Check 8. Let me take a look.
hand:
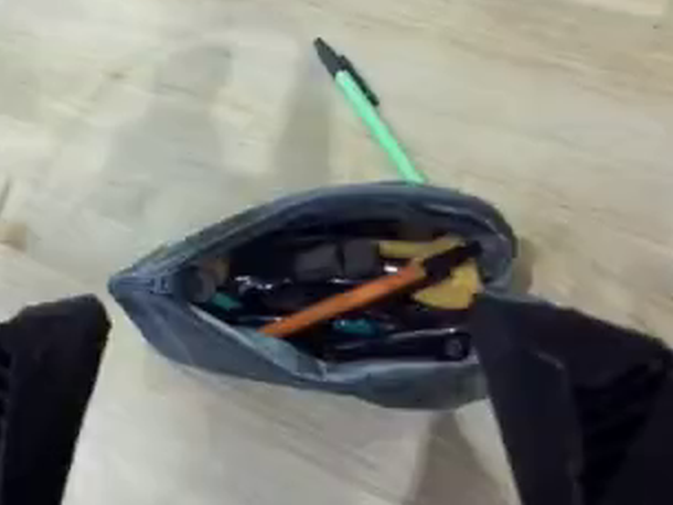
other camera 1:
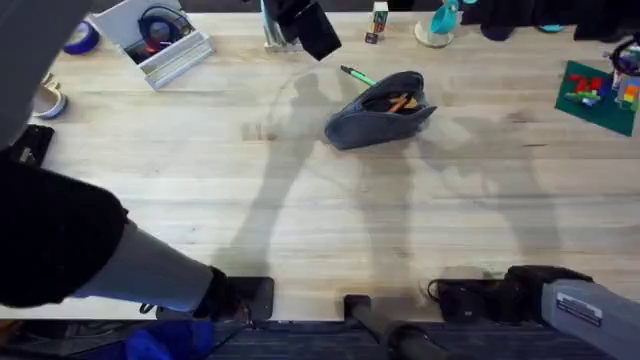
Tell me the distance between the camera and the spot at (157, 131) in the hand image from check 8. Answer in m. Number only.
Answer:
0.562
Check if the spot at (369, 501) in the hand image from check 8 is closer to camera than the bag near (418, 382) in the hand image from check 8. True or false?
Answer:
False.
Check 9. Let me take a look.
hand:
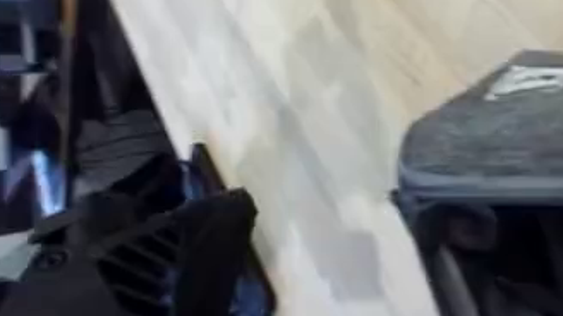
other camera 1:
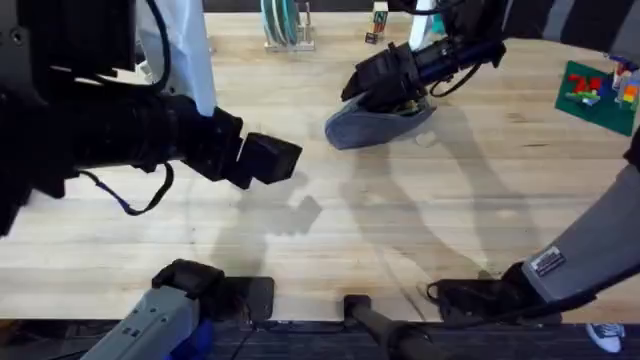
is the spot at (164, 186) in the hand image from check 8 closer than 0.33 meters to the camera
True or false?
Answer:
False.
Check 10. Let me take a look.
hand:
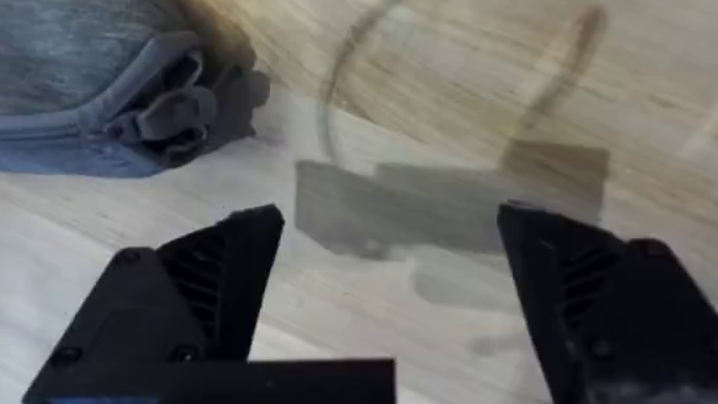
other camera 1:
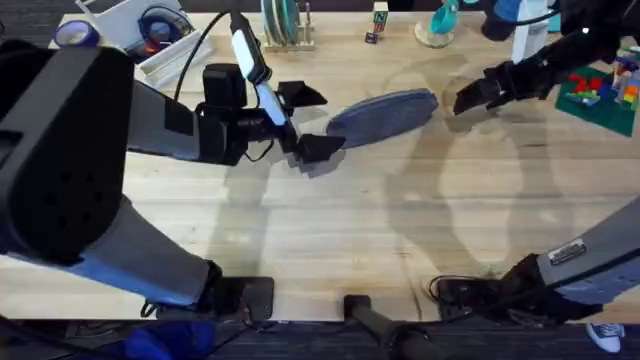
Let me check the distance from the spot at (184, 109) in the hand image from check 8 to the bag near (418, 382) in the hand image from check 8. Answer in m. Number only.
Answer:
0.275
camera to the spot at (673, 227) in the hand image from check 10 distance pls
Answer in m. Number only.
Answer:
0.191
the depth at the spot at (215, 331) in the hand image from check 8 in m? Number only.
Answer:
0.414
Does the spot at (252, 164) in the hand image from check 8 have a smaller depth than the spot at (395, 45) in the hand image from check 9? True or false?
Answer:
False.
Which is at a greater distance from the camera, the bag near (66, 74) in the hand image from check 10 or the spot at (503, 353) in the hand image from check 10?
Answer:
spot at (503, 353) in the hand image from check 10
